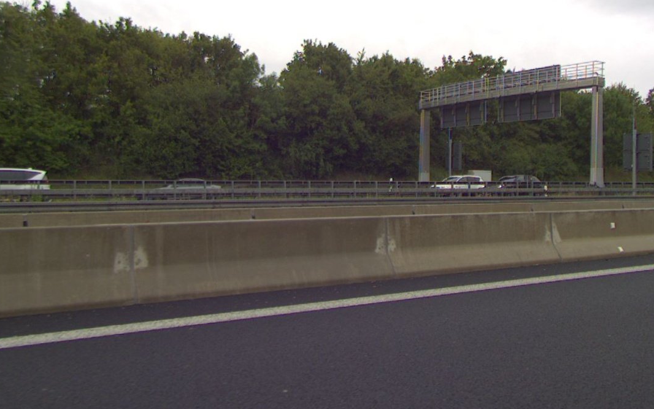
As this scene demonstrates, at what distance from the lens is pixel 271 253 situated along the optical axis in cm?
745

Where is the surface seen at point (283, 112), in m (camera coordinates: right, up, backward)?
(-3.74, 7.63, -51.41)

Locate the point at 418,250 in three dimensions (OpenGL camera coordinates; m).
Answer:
(1.30, -0.63, -8.74)

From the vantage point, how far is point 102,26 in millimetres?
47597

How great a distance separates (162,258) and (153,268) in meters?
0.15

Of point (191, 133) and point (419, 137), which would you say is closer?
point (191, 133)

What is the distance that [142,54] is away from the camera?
150ft

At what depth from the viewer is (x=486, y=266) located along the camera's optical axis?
9.09m

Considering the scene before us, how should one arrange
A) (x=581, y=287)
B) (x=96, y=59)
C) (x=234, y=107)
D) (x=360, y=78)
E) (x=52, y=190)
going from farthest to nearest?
(x=360, y=78) > (x=234, y=107) > (x=96, y=59) > (x=52, y=190) > (x=581, y=287)

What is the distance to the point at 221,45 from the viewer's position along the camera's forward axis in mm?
51168

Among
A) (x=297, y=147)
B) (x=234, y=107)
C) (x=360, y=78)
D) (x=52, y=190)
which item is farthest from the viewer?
(x=360, y=78)

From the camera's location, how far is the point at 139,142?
4260cm

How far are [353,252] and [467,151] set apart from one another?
5486 cm

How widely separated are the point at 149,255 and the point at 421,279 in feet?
11.9

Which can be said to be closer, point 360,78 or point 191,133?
point 191,133

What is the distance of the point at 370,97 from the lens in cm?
5472

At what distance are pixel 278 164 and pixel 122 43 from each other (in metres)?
15.1

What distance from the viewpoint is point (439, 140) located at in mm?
60432

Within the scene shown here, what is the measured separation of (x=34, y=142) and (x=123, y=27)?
12.0 meters

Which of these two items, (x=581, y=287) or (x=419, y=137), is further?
(x=419, y=137)

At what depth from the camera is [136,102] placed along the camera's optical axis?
43.7m

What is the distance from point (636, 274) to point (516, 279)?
1864 millimetres

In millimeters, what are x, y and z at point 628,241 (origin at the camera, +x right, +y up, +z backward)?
(5539, -627, -11439)
